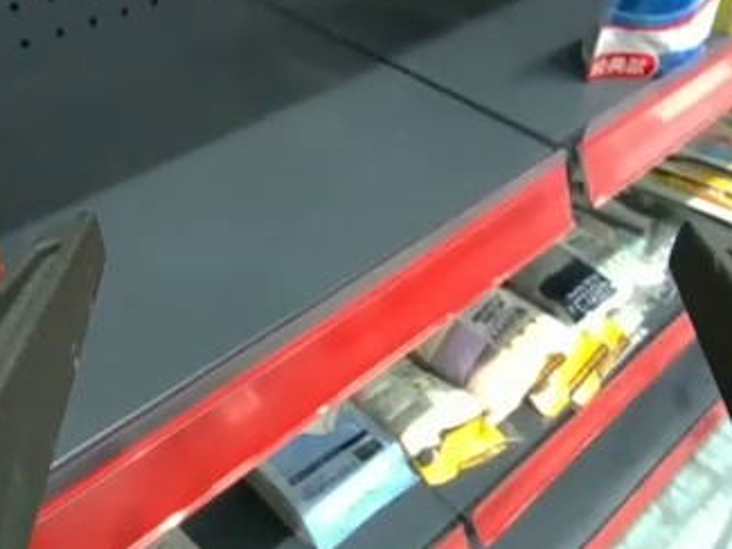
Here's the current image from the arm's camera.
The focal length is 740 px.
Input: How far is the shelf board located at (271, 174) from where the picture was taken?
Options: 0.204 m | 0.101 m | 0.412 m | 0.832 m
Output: 0.412 m
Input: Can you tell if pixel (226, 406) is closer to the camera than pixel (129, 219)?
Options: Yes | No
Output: Yes
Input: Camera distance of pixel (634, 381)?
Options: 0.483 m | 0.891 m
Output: 0.891 m
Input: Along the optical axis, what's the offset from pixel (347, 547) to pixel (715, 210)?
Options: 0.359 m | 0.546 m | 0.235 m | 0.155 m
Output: 0.359 m
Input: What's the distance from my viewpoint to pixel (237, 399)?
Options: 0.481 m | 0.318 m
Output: 0.318 m
